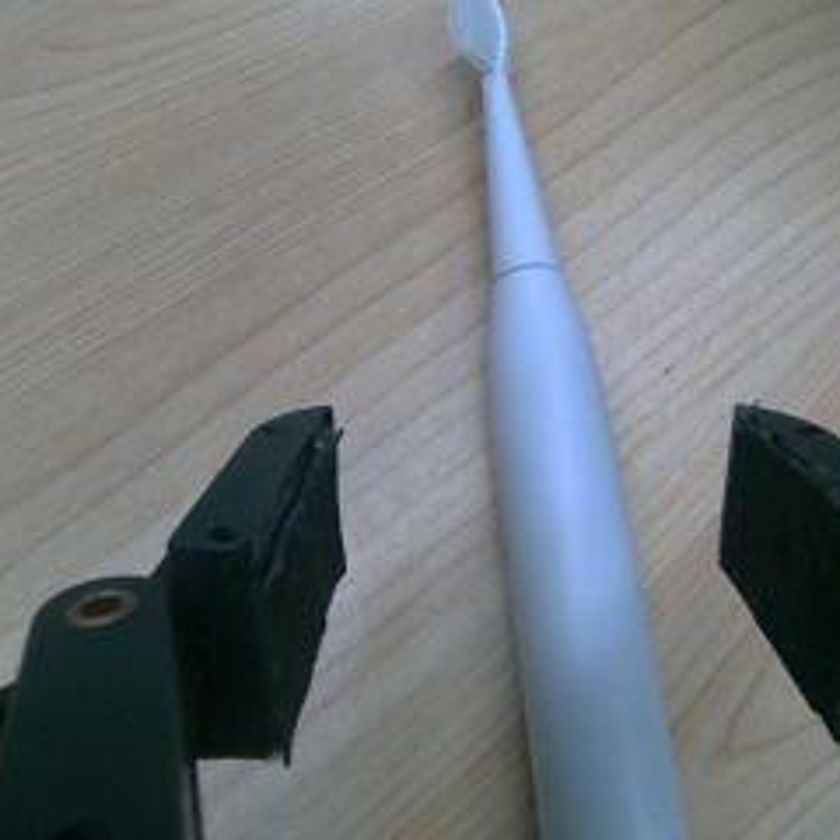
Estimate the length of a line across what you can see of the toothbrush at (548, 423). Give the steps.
Real span ~ 2.5 cm
Edges: (490, 435), (607, 413)
Span in pixels = sqrt((607 - 490)**2 + (435 - 413)**2) = 119 px
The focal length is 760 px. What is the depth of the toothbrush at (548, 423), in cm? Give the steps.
Depth = focal length * real span / span in pixels = 760 * 2.5 / 119 = 16.0 cm
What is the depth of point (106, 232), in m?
0.181
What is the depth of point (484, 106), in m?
0.195
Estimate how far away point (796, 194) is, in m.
0.191
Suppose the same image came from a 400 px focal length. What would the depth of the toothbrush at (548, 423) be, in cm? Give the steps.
Depth = focal length * real span / span in pixels = 400 * 2.5 / 119 = 8.4 cm
